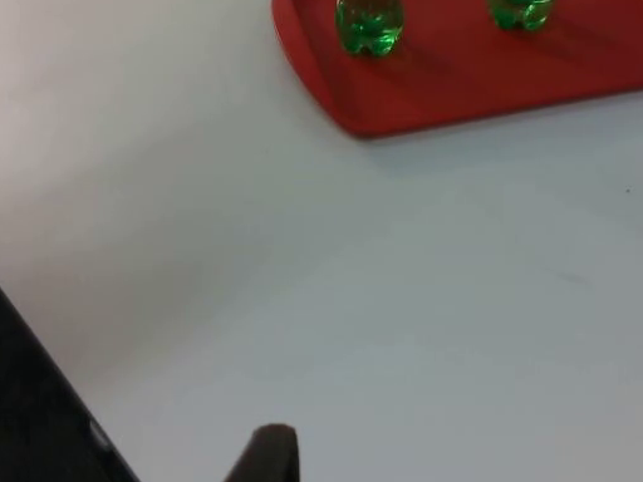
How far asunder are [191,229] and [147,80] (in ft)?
0.62

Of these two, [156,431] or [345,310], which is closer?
[156,431]

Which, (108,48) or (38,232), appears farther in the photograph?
(108,48)

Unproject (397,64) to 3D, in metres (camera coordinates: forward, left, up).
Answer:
(0.665, -0.065, 0.152)

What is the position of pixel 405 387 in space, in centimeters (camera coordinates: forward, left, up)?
(44.7, -4.9, -8.6)

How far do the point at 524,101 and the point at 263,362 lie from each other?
310 millimetres

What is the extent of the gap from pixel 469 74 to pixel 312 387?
1.085 ft

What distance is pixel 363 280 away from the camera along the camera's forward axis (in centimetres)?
50.5

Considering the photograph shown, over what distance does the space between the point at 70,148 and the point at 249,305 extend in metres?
0.22

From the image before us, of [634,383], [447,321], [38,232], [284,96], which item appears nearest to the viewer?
[634,383]

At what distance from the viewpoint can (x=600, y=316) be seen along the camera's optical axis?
0.48 metres

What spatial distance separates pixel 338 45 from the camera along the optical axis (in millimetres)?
688

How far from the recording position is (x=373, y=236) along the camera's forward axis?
1.745ft

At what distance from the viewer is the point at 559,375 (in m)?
0.45

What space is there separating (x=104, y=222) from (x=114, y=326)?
9.6 cm

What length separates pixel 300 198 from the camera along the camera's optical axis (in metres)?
0.56

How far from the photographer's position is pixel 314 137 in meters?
0.61

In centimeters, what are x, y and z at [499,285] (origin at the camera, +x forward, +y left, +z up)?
(49.7, -11.6, -2.9)

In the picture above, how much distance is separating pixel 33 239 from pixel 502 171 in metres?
0.34

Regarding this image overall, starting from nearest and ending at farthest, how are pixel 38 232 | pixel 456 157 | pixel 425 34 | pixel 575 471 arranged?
pixel 575 471, pixel 38 232, pixel 456 157, pixel 425 34

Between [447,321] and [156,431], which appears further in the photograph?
[447,321]

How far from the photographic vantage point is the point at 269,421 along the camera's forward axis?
0.43 m

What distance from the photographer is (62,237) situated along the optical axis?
541mm
